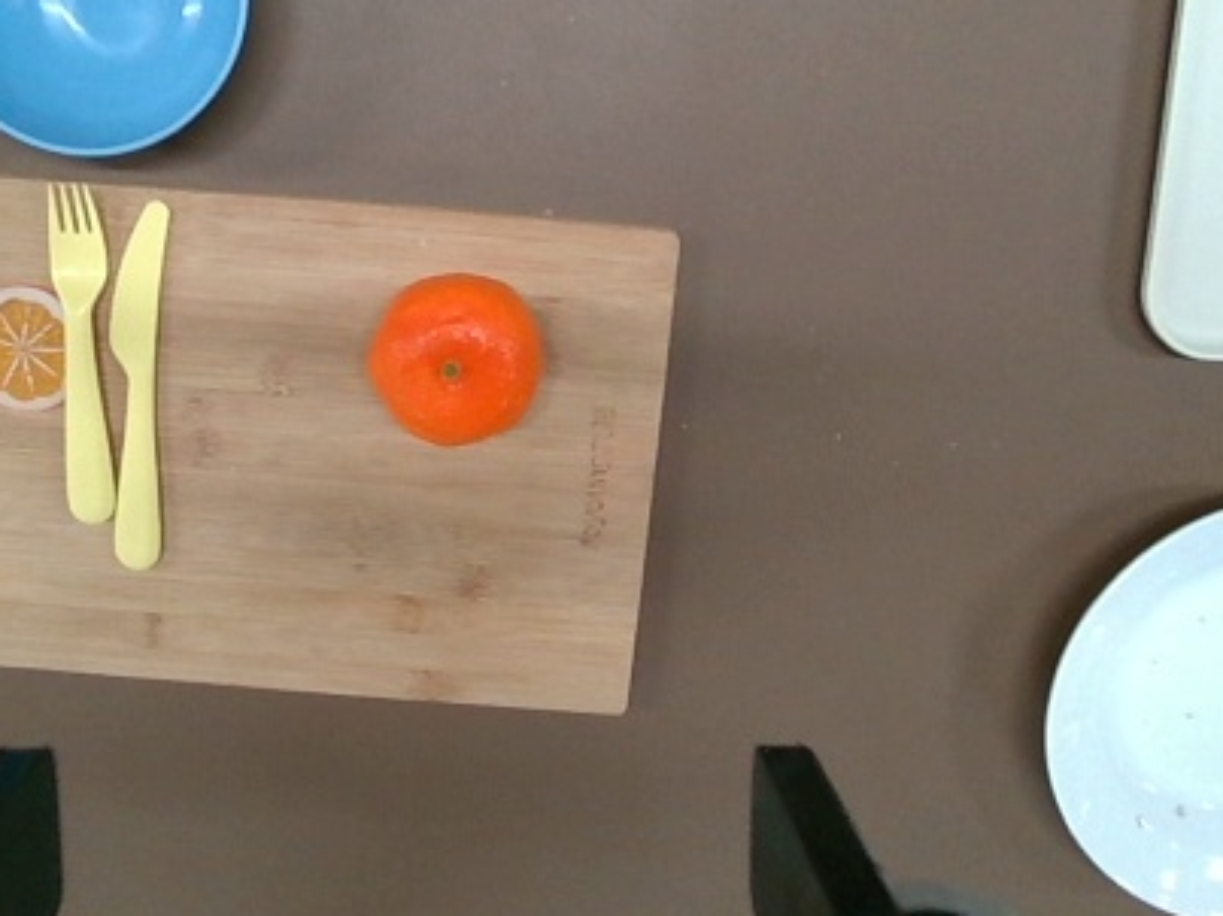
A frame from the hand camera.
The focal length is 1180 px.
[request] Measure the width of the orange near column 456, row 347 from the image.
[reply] 7.2cm
